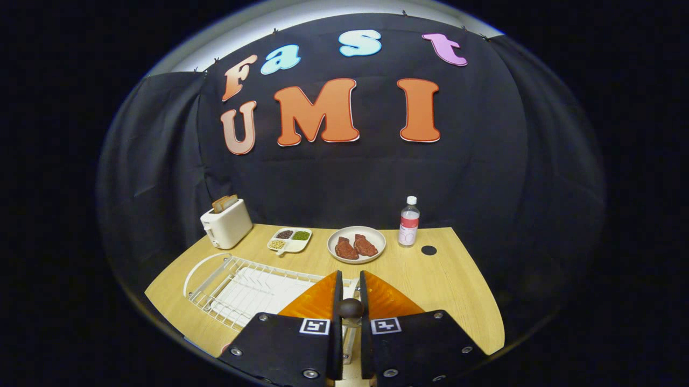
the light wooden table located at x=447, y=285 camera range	35.6 centimetres
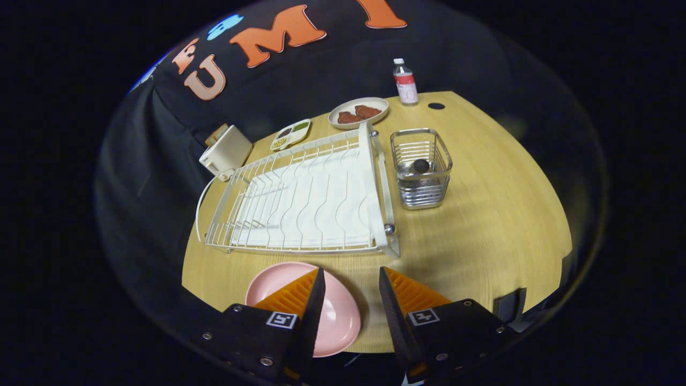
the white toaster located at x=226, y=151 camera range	48.8 centimetres
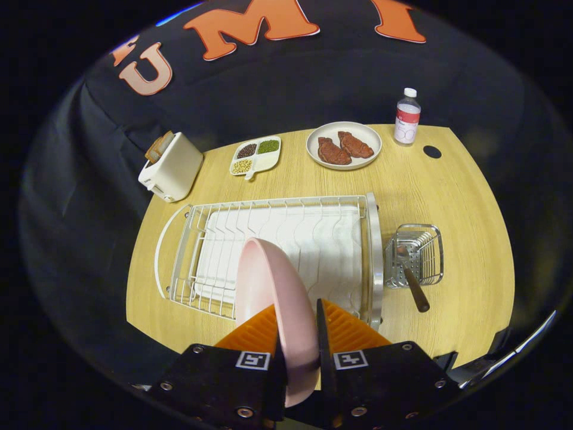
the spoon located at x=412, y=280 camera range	19.6 centimetres
